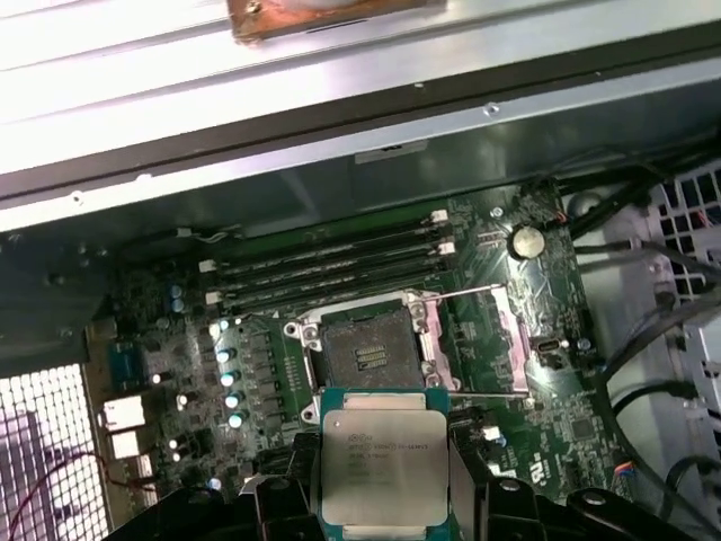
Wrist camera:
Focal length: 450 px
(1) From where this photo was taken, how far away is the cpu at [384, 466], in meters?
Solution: 0.150 m from the camera.
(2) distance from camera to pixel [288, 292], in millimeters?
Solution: Depth: 289 mm.
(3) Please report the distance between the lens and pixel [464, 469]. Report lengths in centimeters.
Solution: Around 12.6 cm.
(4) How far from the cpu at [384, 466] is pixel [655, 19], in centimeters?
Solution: The distance is about 35.6 cm.
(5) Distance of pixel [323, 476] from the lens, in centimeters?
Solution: I'd say 15.1 cm.
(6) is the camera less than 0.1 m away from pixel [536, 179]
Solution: no
